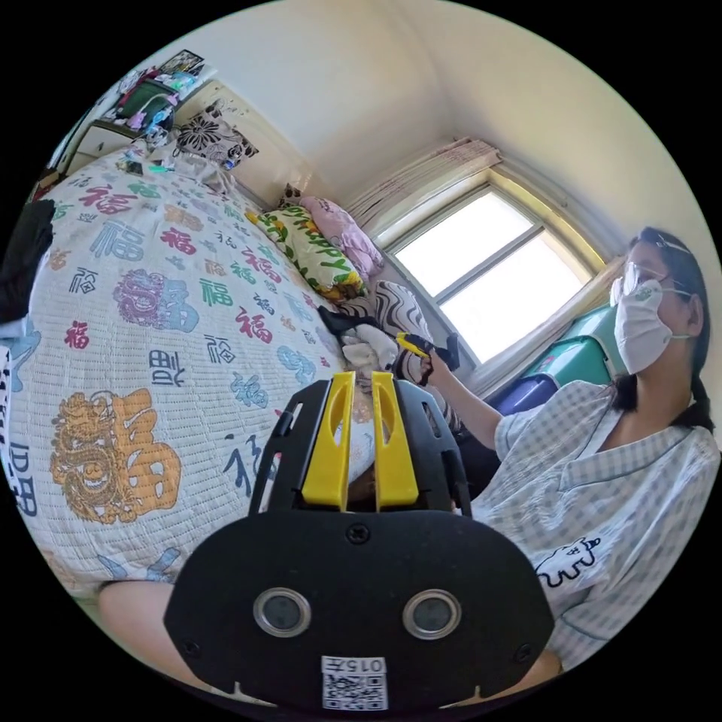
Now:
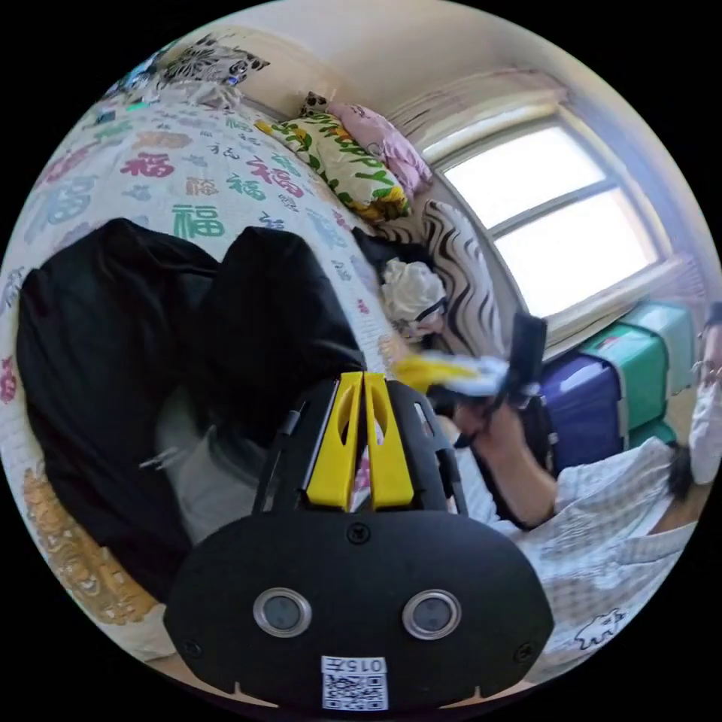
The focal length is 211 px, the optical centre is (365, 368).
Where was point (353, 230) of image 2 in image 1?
[319, 308]
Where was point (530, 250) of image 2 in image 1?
[471, 306]
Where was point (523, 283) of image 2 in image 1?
[468, 337]
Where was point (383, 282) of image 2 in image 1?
[343, 345]
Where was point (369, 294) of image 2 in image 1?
[330, 354]
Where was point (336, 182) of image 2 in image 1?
[306, 269]
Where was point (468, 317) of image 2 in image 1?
[411, 367]
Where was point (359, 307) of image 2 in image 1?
[322, 362]
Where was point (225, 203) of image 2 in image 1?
[231, 283]
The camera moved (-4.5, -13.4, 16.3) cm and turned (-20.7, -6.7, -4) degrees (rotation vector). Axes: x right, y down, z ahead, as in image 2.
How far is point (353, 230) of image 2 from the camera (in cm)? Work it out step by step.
Same point in image 1: (319, 308)
Lens distortion: too large to triangulate
Depth by eye: about 75.3 cm
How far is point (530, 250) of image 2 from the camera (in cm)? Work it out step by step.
Same point in image 1: (471, 306)
Lens distortion: too large to triangulate
Depth by eye: about 109.1 cm
